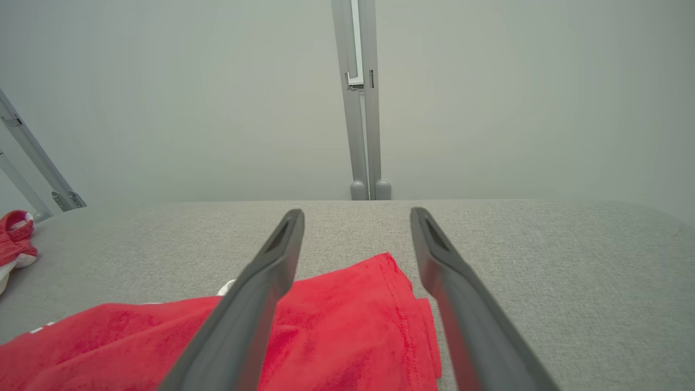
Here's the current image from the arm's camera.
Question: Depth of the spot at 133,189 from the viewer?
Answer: 82.0 centimeters

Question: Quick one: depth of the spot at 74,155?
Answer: 77.6 centimeters

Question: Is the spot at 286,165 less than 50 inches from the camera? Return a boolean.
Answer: True

